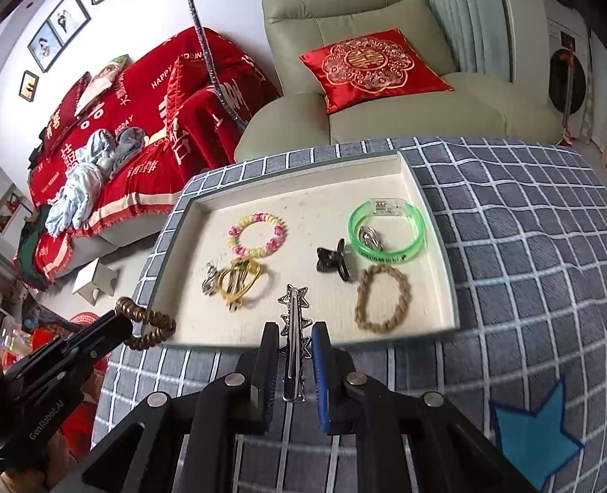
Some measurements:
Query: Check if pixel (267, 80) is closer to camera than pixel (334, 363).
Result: No.
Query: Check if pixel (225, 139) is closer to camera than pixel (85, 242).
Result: Yes.
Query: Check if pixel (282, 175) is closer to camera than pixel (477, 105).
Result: Yes.
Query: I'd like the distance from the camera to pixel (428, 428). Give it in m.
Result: 0.050
